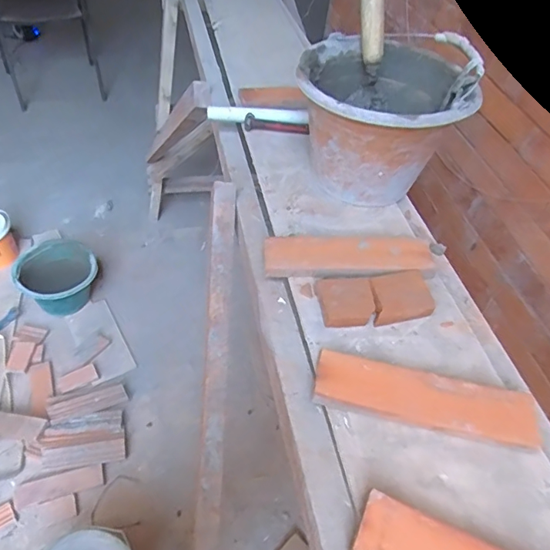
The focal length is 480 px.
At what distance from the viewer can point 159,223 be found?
206.0 cm

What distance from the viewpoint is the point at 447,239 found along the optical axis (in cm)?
109.6

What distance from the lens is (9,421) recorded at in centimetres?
138.2

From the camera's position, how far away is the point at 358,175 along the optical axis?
67.1 centimetres

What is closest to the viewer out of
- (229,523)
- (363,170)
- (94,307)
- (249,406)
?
(363,170)

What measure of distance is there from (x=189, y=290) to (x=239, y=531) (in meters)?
1.07

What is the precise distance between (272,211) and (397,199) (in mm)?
198

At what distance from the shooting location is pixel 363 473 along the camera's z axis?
0.46 meters

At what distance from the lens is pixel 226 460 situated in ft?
4.66

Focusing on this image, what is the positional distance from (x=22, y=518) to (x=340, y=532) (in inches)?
46.38

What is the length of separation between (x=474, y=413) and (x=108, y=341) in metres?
1.40

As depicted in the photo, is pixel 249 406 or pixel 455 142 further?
pixel 249 406

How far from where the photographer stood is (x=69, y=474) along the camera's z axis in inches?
52.61

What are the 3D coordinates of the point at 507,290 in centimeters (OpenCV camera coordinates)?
(45.2, 2.9, 93.0)

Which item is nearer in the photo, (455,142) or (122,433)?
(455,142)

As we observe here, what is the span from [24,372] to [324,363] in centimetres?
134.0

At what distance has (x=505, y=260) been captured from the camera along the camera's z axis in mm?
925

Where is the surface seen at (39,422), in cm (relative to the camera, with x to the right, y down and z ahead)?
(-68.2, 42.8, 138.5)

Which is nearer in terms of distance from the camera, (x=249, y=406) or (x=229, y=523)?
(x=229, y=523)

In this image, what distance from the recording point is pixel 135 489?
1.33 meters

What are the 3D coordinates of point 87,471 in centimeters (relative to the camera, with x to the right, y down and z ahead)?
(-52.9, 55.5, 134.6)

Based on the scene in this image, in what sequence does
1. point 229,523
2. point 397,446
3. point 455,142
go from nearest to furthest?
point 397,446 < point 455,142 < point 229,523

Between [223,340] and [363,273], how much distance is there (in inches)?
9.87
